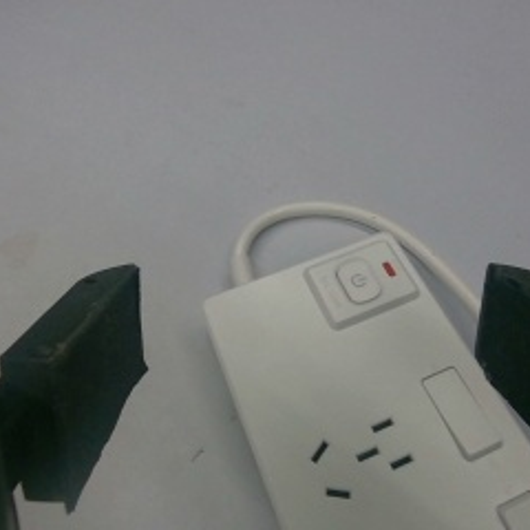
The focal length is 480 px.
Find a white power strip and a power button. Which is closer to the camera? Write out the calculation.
White power strip: pixel (389, 442), depth ≈ 15.9 cm
Power button: pixel (354, 272), depth ≈ 19.0 cm
Comparison: 15.9 < 19.0
Closer to the camera: white power strip
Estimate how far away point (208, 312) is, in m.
0.188
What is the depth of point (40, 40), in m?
0.324
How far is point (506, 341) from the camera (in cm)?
9.0
